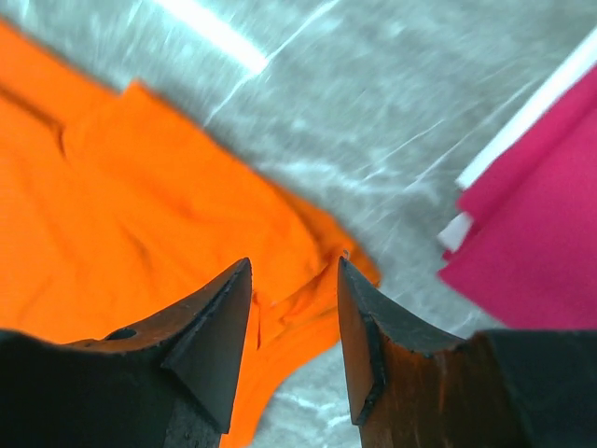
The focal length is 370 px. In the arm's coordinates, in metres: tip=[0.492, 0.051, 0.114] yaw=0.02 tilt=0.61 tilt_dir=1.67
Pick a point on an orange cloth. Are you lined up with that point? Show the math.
Orange cloth: at (127, 209)
Where the gripper would land if lowered vertically: (307, 212)
Offset right in the picture ≈ -0.116 m
Offset up in the picture ≈ 0.002 m
Picture right, in the arm's axes = (cos(yaw), sin(yaw)) = (cos(0.02), sin(0.02)) = (1.000, 0.020)
Picture up, in the arm's axes = (-sin(yaw), cos(yaw)) = (-0.020, 1.000)
Move = offset right × picture right + offset up × picture up = -0.116 × (1.000, 0.020) + 0.002 × (-0.020, 1.000) = (-0.116, 0.000) m
Goal = tip + move = (0.492, 0.051) + (-0.116, 0.000) = (0.376, 0.051) m
Distance to move = √((-0.116)² + 0.000²) = 0.116 m
Lined up (within 0.02 m)? 0.116 ≥ 0.02, so no
